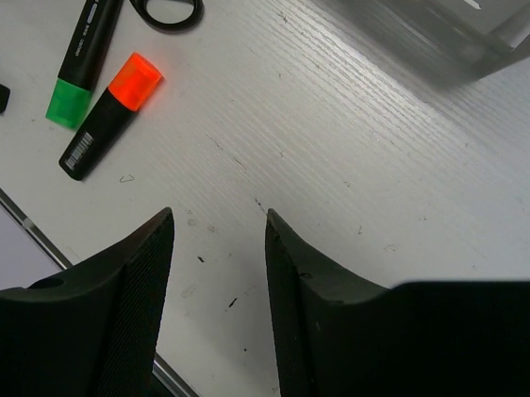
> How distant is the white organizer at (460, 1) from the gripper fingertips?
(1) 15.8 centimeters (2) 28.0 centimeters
1
